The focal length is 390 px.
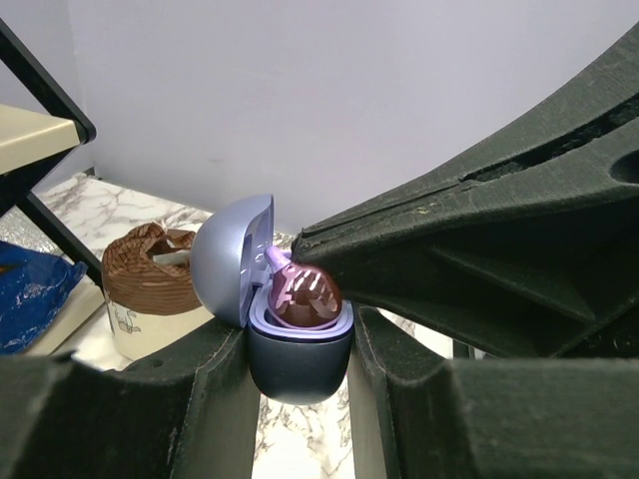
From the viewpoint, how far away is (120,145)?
739 mm

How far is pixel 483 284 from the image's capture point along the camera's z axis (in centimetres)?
10.8

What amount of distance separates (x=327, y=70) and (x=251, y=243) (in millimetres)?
547

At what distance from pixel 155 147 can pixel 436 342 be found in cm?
59.3

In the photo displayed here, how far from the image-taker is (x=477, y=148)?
0.332ft

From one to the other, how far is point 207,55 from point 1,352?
1.595 ft

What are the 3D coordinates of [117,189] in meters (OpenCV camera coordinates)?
(-0.375, -0.101, 0.710)

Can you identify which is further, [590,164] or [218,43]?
[218,43]

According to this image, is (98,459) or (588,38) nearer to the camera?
(98,459)

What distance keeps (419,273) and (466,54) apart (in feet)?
1.720

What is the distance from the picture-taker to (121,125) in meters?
0.715

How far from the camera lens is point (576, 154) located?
86 mm

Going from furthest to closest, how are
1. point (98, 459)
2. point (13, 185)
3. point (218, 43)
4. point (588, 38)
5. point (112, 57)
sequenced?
1. point (112, 57)
2. point (218, 43)
3. point (588, 38)
4. point (13, 185)
5. point (98, 459)

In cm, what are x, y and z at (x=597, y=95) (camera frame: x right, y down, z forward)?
(6.4, -3.5, 9.0)

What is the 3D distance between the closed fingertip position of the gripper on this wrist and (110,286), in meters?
0.288

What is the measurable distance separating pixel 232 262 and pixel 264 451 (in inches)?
1.57

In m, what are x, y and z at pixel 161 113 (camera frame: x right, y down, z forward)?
(-0.283, -0.230, 0.682)

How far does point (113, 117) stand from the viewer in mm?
711

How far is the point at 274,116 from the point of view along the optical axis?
0.634 meters

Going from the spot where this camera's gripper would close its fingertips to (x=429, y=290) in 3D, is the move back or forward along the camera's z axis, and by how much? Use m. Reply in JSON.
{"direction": "back", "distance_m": 0.040}

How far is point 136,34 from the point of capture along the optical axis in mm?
620

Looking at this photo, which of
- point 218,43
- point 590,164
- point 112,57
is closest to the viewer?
point 590,164

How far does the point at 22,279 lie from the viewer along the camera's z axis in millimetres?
373

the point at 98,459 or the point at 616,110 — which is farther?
the point at 616,110

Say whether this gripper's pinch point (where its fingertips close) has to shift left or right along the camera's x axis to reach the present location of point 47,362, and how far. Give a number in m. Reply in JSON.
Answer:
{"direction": "left", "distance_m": 0.019}

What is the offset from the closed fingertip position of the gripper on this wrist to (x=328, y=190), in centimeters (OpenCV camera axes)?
(1.8, -11.2, 52.8)

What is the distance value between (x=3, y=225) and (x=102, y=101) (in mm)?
288
